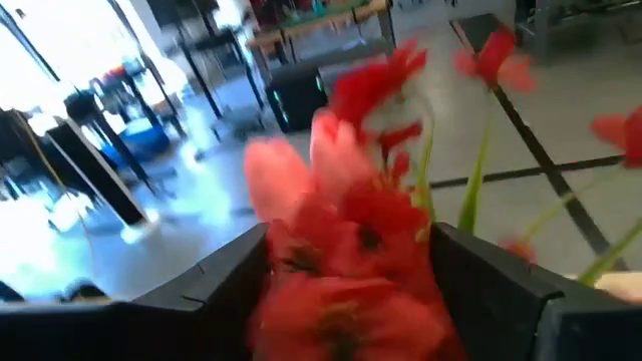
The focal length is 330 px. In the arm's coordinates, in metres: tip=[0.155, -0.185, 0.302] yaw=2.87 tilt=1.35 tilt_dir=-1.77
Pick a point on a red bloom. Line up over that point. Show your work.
Red bloom: at (346, 252)
Going straight down, the gripper lands at: (359, 237)
Error right in the picture ≈ -0.002 m
Error up in the picture ≈ -0.016 m
Picture right, in the arm's axes = (cos(yaw), sin(yaw)) = (cos(2.87), sin(2.87)) = (-0.963, 0.268)
Picture up, in the arm's axes = (-sin(yaw), cos(yaw)) = (-0.268, -0.963)
Move = error right * picture right + error up * picture up = -0.002 * (-0.963, 0.268) + (-0.016) * (-0.268, -0.963) = (0.006, 0.015) m
Goal = tip + move = (0.155, -0.185) + (0.006, 0.015) = (0.161, -0.170) m
Length of the move = sqrt(0.006^2 + 0.015^2) = 0.016 m
Already lined up (within 0.02 m)? 0.016 < 0.02, so yes
